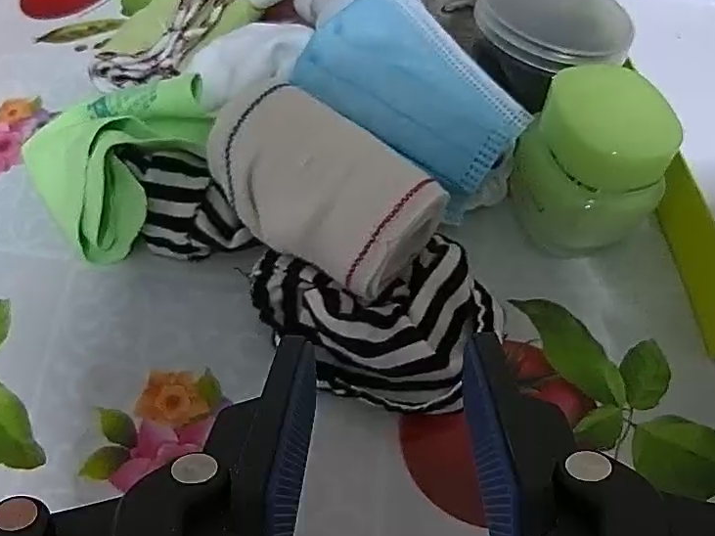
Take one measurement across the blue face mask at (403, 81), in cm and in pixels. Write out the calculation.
Actual size ≈ 8.9 cm
Edges: (322, 13), (501, 163)
Apparent size = √((501 - 322)² + (163 - 13)²) = 234 px
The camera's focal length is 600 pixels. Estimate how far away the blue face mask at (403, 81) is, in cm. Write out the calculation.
Depth = focal length × actual size / apparent size = 600 × 8.9 / 234 = 22.8 cm
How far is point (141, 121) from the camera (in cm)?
21.8
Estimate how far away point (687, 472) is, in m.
0.176
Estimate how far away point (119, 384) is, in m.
0.183
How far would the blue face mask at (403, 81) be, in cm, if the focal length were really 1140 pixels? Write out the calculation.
Depth = focal length × actual size / apparent size = 1140 × 8.9 / 234 = 43.4 cm
